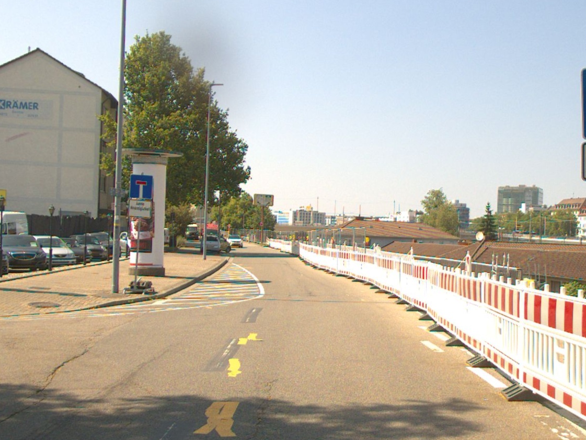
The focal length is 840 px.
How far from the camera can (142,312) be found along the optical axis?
59.4ft

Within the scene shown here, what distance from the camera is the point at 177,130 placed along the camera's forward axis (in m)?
67.9

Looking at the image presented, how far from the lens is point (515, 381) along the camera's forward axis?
907 centimetres

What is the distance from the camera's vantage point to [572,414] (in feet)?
23.6

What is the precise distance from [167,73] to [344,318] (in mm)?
55161

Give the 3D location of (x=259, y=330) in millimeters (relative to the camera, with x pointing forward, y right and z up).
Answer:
(14332, -570, -1777)

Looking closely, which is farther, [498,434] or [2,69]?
[2,69]

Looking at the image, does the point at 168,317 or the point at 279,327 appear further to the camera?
the point at 168,317

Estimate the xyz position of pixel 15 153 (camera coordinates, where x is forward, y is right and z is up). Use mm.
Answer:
(69656, -22189, 5048)

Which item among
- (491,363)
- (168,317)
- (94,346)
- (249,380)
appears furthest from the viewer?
(168,317)

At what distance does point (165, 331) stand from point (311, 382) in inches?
220

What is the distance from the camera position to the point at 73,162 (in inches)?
2753

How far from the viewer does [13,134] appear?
69636 millimetres

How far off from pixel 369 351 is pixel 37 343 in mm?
4810

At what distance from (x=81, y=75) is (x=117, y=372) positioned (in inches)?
2579

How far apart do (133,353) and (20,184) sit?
61848 mm

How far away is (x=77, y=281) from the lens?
26679 mm

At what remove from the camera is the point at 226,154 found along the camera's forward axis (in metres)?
72.6

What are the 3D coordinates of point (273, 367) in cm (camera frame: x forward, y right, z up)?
(997, -23, -166)

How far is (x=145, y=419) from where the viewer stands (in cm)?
716

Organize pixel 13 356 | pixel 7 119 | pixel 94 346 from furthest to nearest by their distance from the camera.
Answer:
pixel 7 119
pixel 94 346
pixel 13 356

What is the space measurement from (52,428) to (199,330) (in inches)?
293

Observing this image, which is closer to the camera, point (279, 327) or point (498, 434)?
point (498, 434)
